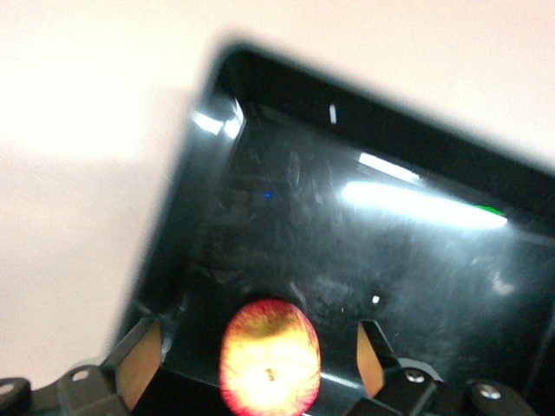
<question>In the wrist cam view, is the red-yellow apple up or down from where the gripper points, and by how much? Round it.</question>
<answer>3 cm down</answer>
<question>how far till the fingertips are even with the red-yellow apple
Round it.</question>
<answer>4 cm</answer>
